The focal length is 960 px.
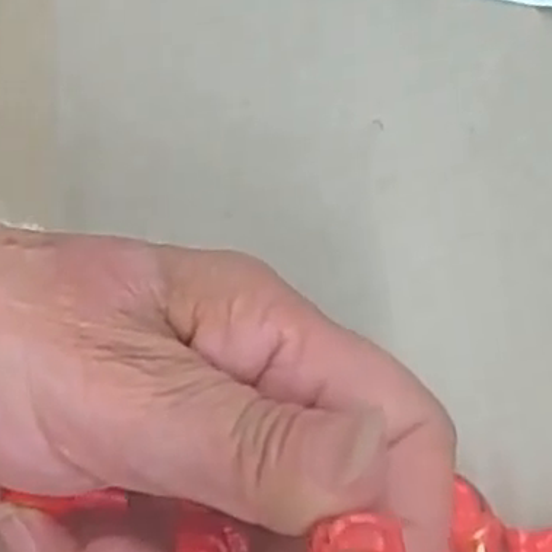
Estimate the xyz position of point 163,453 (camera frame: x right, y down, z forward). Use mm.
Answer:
(-20, 31, 174)

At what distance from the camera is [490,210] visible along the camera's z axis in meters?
0.26

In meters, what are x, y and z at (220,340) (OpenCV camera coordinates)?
(-0.011, 0.012, 0.182)

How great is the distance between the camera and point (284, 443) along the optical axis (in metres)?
0.17

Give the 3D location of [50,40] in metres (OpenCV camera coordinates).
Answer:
(-0.066, -0.069, 0.271)

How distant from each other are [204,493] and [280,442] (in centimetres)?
1.7

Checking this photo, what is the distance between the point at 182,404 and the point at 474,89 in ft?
0.45

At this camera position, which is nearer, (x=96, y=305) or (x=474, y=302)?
(x=96, y=305)

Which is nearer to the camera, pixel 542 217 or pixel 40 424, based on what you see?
pixel 40 424

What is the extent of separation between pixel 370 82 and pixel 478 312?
67 millimetres

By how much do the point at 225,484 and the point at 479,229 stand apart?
117mm

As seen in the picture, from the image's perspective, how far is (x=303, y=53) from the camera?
263mm

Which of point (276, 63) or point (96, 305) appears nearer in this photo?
point (96, 305)

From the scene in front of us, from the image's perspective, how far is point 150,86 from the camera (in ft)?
0.87

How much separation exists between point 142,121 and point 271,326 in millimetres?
101

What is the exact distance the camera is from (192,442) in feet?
0.57

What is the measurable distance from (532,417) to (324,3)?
0.12 metres

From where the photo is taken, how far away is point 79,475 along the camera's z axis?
0.18 metres

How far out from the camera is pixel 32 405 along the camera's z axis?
17.2 centimetres

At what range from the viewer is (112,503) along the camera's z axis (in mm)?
202

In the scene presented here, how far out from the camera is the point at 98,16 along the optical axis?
0.885 feet
